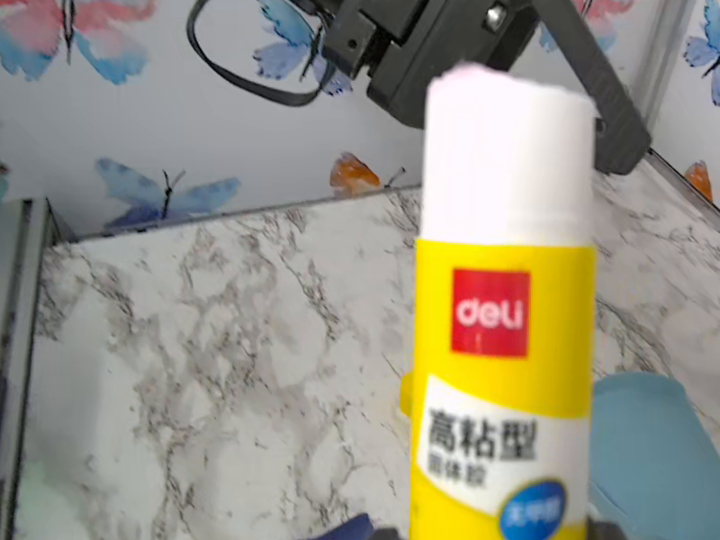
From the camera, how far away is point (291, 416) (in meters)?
0.499

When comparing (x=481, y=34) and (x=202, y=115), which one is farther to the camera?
(x=202, y=115)

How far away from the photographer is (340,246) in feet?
2.099

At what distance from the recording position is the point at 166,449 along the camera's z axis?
483 millimetres

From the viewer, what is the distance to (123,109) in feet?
2.138

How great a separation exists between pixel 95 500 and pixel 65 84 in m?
0.363

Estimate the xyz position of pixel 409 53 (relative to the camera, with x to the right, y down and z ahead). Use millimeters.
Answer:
(15, -58, 170)

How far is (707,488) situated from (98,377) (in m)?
0.483

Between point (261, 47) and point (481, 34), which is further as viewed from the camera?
point (261, 47)

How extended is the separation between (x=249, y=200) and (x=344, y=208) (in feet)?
0.434

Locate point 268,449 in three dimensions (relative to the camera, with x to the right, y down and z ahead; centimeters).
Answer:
(-6.1, 12.2, 48.0)

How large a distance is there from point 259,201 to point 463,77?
2.297 ft

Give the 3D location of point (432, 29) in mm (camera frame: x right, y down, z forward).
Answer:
(21, -64, 166)

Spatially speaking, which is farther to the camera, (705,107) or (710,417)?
(705,107)

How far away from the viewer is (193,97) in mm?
662

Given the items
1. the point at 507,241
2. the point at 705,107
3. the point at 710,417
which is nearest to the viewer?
the point at 507,241

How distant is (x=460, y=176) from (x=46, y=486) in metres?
0.474

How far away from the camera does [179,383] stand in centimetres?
52.3

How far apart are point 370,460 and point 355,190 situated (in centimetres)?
38.8

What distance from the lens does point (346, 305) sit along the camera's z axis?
0.580 meters

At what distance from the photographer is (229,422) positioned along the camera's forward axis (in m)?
0.497

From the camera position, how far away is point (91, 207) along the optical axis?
0.704 m

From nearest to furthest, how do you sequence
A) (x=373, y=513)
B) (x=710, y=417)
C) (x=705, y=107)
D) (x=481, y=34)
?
1. (x=481, y=34)
2. (x=373, y=513)
3. (x=710, y=417)
4. (x=705, y=107)
